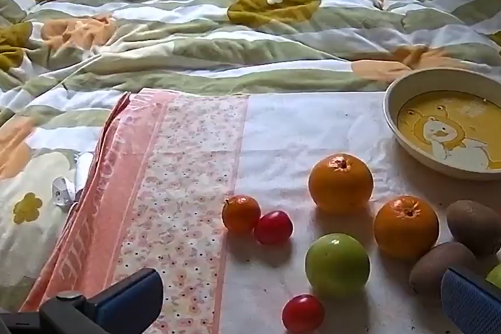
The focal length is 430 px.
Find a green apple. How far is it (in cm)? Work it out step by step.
Pixel: (335, 258)
Edges: (305, 265), (370, 265)
Span in the image = 370 − 305 = 65 px
Physical span ≈ 5.2 cm
Depth = focal length × physical span ÷ span in the image = 430 × 5.2 ÷ 65 = 34.4 cm
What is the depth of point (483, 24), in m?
1.083
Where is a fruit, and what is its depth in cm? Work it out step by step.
Pixel: (338, 180)
Edges: (308, 183), (372, 183)
Span in the image = 372 − 308 = 64 px
Physical span ≈ 6.0 cm
Depth = focal length × physical span ÷ span in the image = 430 × 6.0 ÷ 64 = 40.3 cm
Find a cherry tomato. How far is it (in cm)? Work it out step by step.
Pixel: (303, 313)
Edges: (282, 323), (322, 306)
Span in the image = √((322 − 282)² + (323 − 306)²) = 43 px
Physical span ≈ 3.4 cm
Depth = focal length × physical span ÷ span in the image = 430 × 3.4 ÷ 43 = 34.0 cm
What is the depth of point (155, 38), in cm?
103.9
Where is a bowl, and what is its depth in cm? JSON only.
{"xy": [425, 80], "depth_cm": 54.1}
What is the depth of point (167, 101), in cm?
56.4
